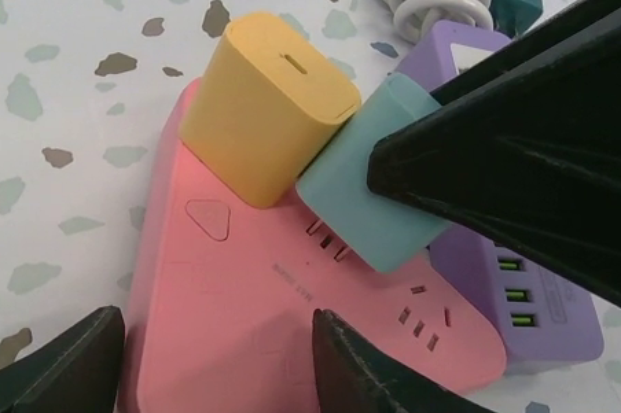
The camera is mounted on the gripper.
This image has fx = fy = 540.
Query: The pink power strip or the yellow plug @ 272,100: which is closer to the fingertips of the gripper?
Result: the pink power strip
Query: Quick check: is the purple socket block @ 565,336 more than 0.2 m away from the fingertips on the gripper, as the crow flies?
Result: no
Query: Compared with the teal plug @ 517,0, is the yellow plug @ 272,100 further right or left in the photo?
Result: left
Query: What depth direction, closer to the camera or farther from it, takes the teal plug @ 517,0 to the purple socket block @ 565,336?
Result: closer
